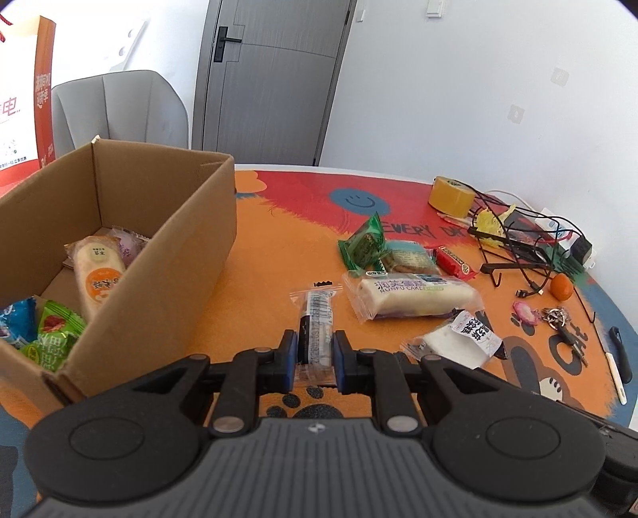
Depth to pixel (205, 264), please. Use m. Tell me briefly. Depth: 0.184m.
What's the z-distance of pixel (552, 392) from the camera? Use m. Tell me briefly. 0.207m from the camera.
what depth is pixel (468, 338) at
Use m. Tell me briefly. I'd say 0.211m.
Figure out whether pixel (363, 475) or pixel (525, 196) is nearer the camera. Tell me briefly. Pretty sure it's pixel (363, 475).
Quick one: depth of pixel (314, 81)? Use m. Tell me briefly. Estimated at 1.632m.
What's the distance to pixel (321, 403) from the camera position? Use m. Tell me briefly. I'd say 0.179m.
